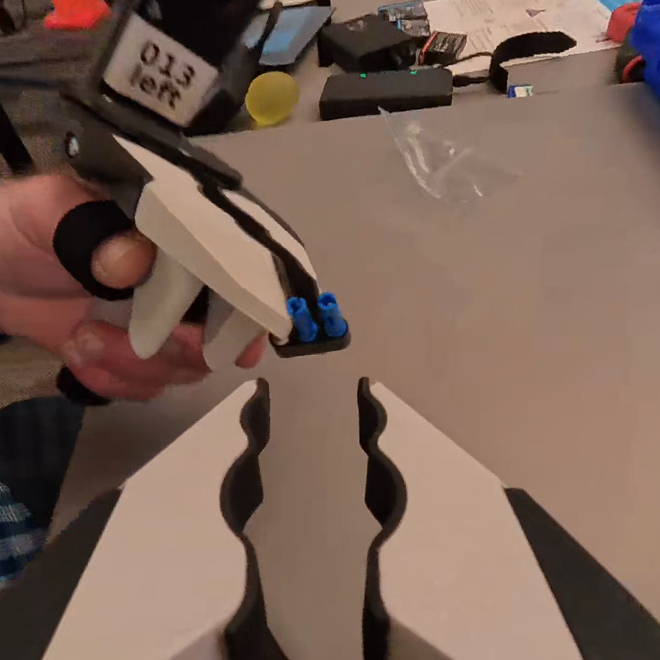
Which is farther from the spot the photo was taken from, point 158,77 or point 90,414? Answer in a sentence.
It would be point 90,414.
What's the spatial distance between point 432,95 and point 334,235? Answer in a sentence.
They're about 22.6 centimeters apart.
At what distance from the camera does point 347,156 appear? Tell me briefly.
50.0 centimeters, roughly.
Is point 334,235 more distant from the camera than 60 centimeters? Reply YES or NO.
NO
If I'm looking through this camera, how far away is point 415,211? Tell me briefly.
About 43.1 centimeters from the camera.
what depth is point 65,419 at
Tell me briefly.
Around 34.4 centimeters.
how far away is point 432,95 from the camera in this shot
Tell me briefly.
56.1 centimeters, roughly.
